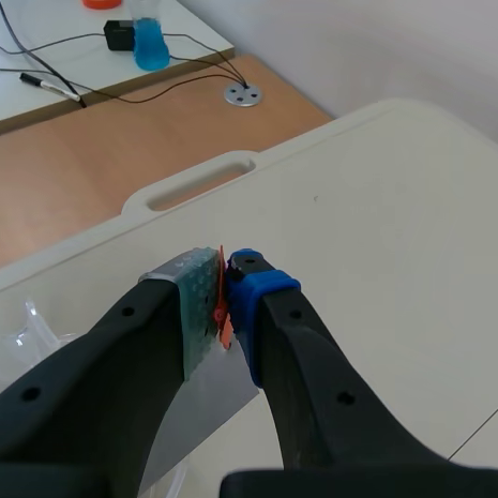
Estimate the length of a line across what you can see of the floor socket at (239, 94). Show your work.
True size ≈ 7.1 cm
Endpoints: (224, 94), (261, 94)
Size in pixels = 261 - 224 = 37 px
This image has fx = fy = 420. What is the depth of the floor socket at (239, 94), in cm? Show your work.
Depth = focal length × true size / size in pixels = 420 × 7.1 / 37 = 80.6 cm
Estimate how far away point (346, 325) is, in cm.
28.5
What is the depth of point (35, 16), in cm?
90.8
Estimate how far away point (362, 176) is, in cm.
37.0
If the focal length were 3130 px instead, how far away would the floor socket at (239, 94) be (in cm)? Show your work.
Depth = focal length × true size / size in pixels = 3130 × 7.1 / 37 = 600.6 cm
